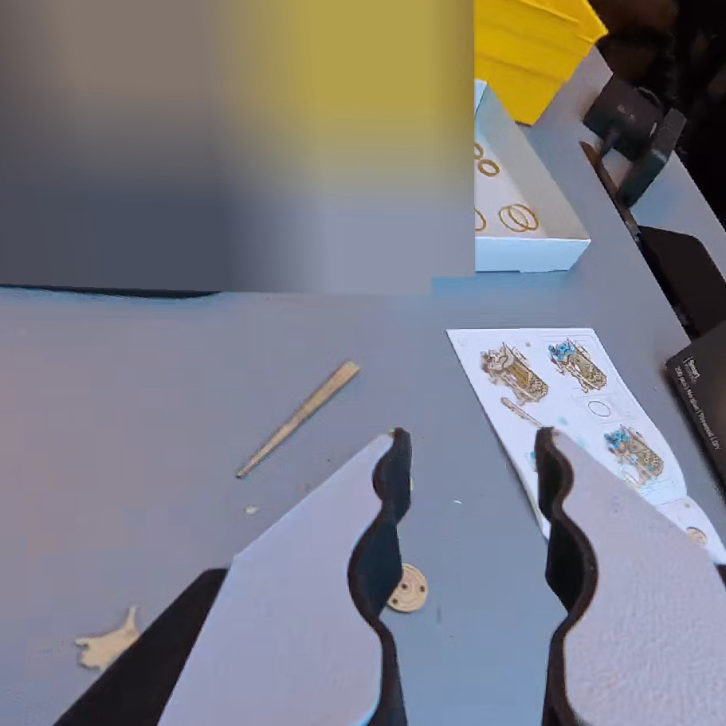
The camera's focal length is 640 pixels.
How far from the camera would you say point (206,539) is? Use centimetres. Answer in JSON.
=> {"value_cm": 30.0}
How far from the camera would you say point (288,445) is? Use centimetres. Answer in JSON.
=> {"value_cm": 34.6}
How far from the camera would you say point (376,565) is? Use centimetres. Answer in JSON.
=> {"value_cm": 9.8}
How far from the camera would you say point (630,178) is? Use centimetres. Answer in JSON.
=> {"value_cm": 63.6}
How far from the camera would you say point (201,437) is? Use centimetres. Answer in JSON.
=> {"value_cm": 33.3}
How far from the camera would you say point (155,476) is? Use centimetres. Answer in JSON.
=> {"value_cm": 31.3}
